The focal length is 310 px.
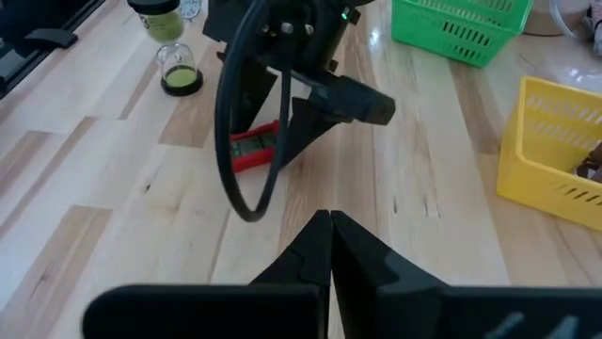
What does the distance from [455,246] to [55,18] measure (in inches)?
21.98

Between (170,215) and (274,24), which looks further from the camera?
(170,215)

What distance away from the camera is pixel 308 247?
7.6 centimetres

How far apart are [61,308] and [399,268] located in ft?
0.795

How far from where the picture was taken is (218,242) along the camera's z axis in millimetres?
238

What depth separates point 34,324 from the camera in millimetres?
200

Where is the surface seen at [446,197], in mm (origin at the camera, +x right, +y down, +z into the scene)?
(127, 22, 268)

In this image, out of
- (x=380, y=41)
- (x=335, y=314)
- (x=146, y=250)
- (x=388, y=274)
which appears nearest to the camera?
(x=388, y=274)

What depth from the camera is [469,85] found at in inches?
14.22

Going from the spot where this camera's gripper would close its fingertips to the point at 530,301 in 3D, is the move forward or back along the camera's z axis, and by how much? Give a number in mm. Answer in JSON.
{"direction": "back", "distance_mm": 74}

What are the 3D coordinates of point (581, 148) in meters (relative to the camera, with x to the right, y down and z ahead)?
(0.272, -0.023, 0.294)

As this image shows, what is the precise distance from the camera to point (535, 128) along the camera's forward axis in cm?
30.3

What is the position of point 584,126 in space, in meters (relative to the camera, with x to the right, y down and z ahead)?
(0.265, -0.042, 0.284)

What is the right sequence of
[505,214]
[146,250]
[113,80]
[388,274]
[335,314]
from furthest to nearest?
[113,80] → [505,214] → [146,250] → [335,314] → [388,274]

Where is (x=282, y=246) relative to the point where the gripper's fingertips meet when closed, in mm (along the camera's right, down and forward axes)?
(-25, 39, 128)

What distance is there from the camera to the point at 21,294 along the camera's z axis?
211mm

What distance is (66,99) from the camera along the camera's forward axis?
326 mm

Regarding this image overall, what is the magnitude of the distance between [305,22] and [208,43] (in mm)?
241

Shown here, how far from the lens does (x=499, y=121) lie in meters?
0.327

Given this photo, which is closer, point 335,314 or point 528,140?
point 335,314

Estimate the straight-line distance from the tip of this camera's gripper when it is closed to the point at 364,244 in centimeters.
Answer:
3.2

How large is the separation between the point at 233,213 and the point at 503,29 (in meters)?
0.346

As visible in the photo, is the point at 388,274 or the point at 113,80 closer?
the point at 388,274

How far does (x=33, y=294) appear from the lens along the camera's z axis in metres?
0.211

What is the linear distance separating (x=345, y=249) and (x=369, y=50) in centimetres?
37.3

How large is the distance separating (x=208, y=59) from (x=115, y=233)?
23.2 cm

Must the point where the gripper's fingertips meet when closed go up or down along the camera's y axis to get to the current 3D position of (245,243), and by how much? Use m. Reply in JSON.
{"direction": "down", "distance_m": 0.037}
